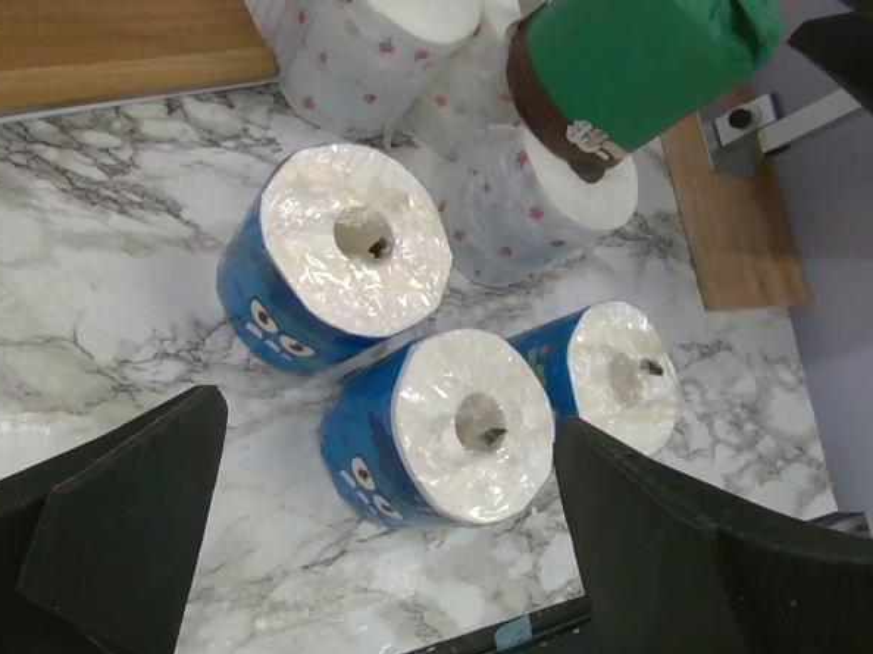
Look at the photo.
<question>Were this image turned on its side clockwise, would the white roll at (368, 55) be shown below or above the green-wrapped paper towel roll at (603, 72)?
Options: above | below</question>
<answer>above</answer>
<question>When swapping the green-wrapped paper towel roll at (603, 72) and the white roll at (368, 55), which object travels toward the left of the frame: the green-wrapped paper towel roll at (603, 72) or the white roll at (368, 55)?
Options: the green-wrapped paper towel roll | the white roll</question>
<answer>the green-wrapped paper towel roll</answer>
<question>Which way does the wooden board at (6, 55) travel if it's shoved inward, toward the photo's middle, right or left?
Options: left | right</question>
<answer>right</answer>
